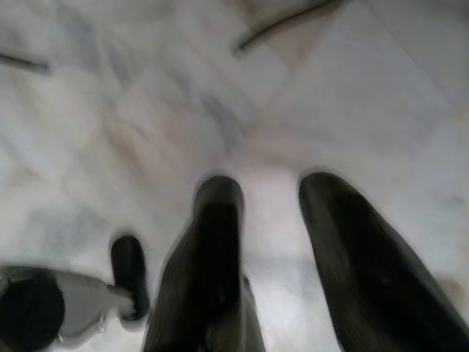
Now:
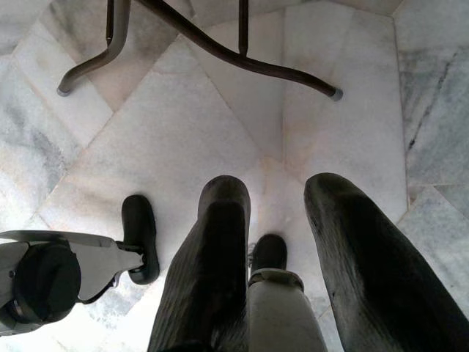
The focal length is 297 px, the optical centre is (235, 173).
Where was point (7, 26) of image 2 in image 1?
out of view
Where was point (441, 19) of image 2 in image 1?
out of view
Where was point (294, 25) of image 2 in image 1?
out of view
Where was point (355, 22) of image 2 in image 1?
out of view
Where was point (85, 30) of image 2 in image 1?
out of view
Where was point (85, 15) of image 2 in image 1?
out of view
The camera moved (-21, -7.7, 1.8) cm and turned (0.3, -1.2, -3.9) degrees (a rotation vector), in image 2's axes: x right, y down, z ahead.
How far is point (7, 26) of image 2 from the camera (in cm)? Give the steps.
Same point in image 1: out of view, so can't triangulate
Depth by eye: about 73.1 cm
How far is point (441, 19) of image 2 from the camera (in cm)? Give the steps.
Same point in image 1: out of view, so can't triangulate
Depth by eye: about 64.5 cm
